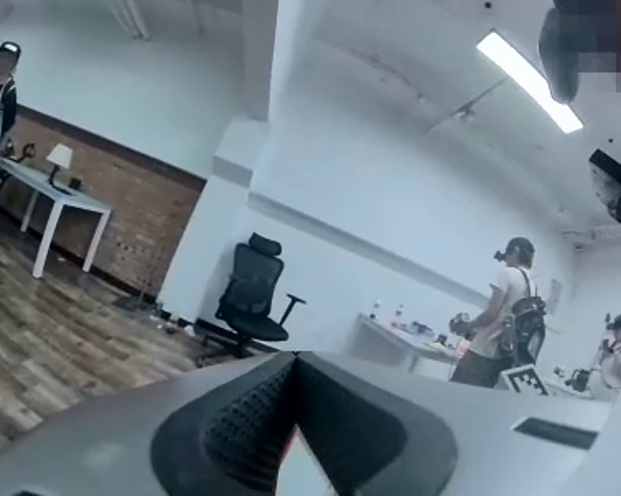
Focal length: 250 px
What depth would a depth sensor at the camera report for point [180, 10]? Use m. A rough figure will do. Tell me briefly.

Approximately 1.9 metres.

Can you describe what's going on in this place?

This is a tilted view of a large room with a wood-look floor, pale walls and a stretch of brick. A few people wearing gear on their heads or bodies are standing near white tables, some of which have small items on them. An empty black office chair sits by the wall, and part of the gripper fills the bottom of the view.

What is the Euclidean distance between point [190, 262] and the office chair @ [251, 290]? Use m. A rough figure will do. Tell me briefly.

About 0.6 metres.

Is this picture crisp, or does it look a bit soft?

A bit soft and hazy

what depth is the office chair @ [251, 290] at
Use m. A rough figure will do. Tell me briefly.

It's about 2.2 metres away.

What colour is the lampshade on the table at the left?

White

How far is point [188, 139] from me, looking through this camera? Use m. A rough figure will do. Tell me briefly.

2.2 metres, roughly.

